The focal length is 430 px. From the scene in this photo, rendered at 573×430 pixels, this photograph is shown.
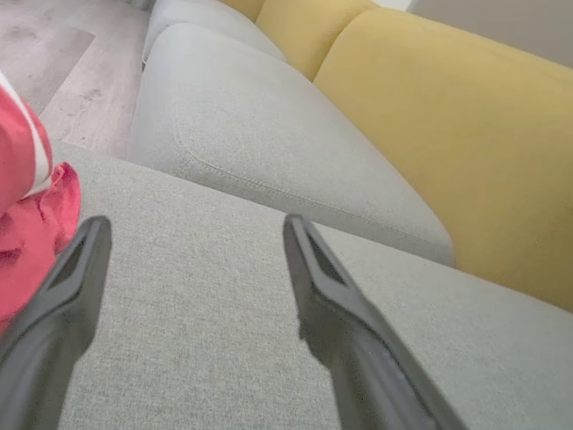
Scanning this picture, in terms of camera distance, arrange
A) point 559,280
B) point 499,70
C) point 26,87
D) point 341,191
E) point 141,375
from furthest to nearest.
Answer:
point 26,87 > point 499,70 > point 559,280 > point 341,191 > point 141,375

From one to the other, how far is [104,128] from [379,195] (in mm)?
894

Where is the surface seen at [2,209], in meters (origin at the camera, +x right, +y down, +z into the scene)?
(-0.116, -0.002, 0.158)

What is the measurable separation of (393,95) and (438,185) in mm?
352

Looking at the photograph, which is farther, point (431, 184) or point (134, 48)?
point (134, 48)

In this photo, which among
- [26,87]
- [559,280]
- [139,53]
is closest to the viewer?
[559,280]

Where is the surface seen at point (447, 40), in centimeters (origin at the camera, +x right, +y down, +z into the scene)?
(39.5, -43.5, 114.3)

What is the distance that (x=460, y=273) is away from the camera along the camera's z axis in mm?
604

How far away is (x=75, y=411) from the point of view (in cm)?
19.1

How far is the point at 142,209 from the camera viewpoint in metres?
0.350

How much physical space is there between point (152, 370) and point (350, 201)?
0.531 m

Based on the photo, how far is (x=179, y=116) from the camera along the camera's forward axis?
70.1 centimetres

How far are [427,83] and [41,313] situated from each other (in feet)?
3.818

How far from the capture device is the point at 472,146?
93.3 cm

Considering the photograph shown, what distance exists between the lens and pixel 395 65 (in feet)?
4.115

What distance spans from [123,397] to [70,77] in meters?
1.559

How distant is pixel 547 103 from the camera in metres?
0.842

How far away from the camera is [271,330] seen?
30.4 centimetres

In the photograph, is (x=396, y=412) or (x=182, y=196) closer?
(x=396, y=412)

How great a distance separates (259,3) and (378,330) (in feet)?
9.401

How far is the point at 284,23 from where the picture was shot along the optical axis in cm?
212.9

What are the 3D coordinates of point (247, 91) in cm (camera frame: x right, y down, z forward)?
(-8.1, -25.9, 89.7)

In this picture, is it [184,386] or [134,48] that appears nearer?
[184,386]
